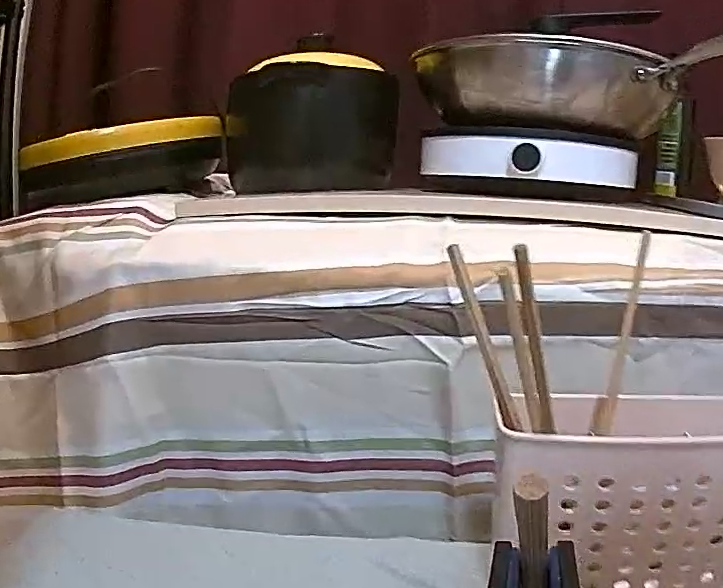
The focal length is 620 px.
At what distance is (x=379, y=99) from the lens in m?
0.732

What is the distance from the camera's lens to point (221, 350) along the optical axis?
0.570 metres

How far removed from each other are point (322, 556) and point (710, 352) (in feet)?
1.206

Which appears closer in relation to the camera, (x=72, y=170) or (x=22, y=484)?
(x=22, y=484)

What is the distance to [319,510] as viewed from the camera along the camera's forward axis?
22.75 inches

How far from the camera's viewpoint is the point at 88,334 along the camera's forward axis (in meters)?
0.603

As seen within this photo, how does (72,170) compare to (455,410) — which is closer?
(455,410)

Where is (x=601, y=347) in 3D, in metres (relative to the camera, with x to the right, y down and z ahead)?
(0.201, 0.043, 0.491)

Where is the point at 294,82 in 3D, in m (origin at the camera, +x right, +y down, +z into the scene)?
(-0.087, -0.242, 0.683)

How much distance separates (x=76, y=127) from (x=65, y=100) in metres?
0.060

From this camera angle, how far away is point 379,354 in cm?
53.6

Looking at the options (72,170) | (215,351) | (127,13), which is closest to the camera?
(215,351)

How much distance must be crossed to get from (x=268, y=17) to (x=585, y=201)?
70.5 centimetres

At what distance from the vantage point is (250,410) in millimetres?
575

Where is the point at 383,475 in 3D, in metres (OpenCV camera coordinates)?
(0.018, 0.167, 0.557)

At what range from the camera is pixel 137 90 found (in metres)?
1.074

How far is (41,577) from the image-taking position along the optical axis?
41.4 centimetres

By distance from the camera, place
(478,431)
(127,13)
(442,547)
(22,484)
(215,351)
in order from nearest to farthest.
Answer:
(442,547) < (478,431) < (215,351) < (22,484) < (127,13)

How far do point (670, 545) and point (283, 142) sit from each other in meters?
0.586

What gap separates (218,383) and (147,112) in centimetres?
72.0

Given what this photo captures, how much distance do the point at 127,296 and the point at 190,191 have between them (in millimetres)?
262

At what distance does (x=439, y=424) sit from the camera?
53.4 centimetres

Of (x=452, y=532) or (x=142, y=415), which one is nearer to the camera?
(x=452, y=532)
